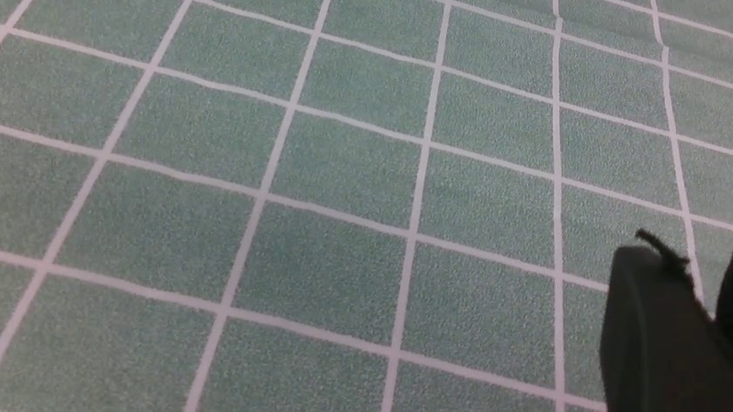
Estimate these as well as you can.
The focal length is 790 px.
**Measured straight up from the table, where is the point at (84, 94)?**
It's 0.000 m up.

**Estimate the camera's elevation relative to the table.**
The camera is at 0.195 m.

